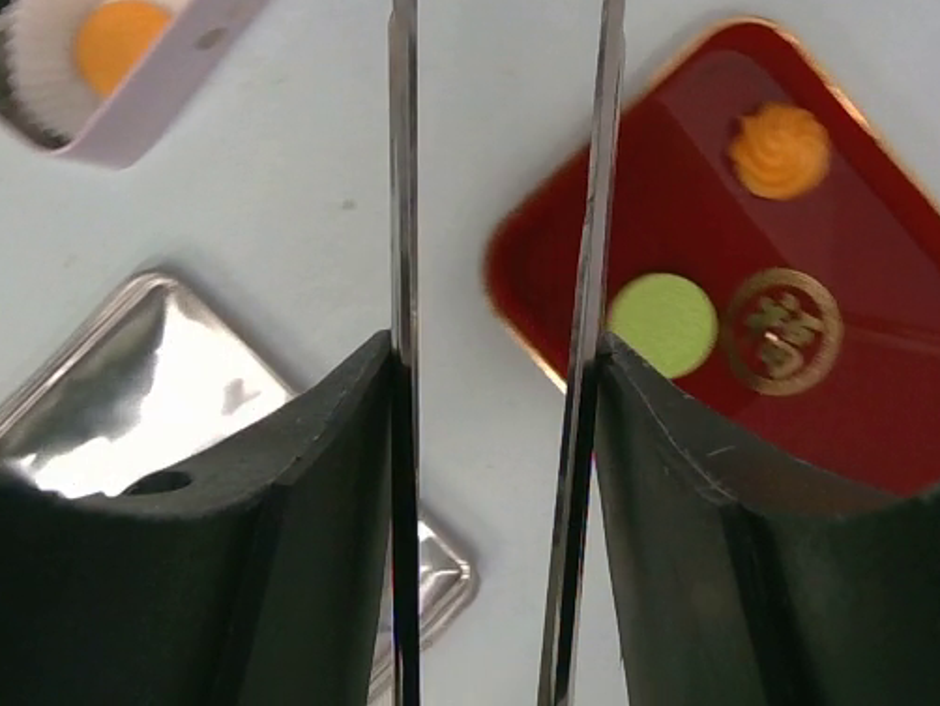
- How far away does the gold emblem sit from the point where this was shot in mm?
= 319
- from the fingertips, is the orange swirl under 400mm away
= Yes
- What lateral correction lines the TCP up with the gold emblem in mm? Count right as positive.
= 125
